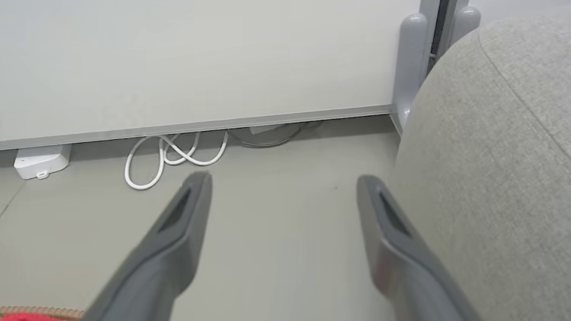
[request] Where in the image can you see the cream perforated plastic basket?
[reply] no cream perforated plastic basket in view
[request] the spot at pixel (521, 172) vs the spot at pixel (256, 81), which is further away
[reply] the spot at pixel (256, 81)
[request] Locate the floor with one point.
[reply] (274, 257)
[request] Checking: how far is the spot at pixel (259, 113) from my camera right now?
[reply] 667 mm
